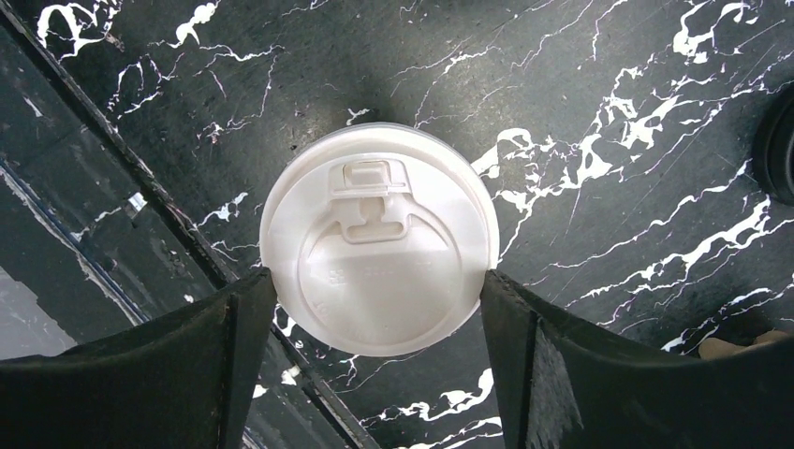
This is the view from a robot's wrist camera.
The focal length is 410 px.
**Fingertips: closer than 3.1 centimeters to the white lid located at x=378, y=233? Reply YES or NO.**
YES

